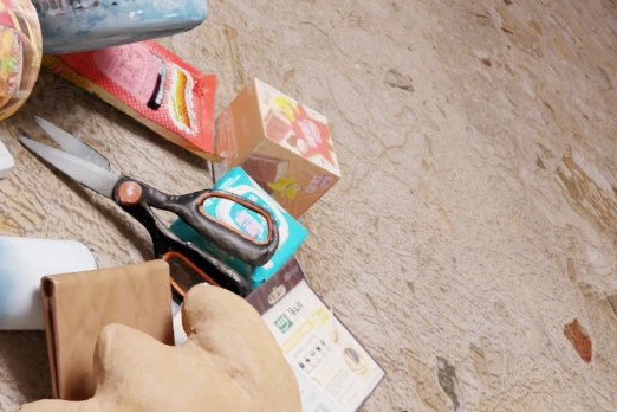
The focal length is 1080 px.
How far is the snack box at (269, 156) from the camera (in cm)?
104.9
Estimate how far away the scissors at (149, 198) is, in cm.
87.4
